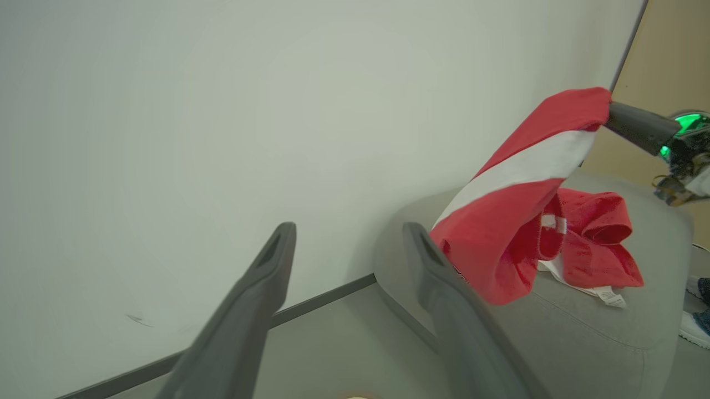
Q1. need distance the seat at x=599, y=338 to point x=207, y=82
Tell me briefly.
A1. It's about 0.710 m.

